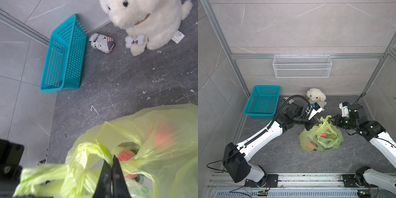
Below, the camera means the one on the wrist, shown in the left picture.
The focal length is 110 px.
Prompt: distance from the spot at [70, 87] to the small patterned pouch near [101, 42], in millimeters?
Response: 237 millimeters.

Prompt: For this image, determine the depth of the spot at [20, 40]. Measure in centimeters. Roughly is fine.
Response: 71 centimeters.

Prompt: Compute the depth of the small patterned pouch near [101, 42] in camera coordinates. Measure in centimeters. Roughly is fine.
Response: 47 centimeters.

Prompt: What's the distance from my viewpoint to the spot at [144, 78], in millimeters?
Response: 346 millimeters.

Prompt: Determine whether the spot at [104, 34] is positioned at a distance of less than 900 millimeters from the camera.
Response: Yep.

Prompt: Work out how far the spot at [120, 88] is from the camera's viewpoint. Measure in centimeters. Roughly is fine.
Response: 41 centimeters.

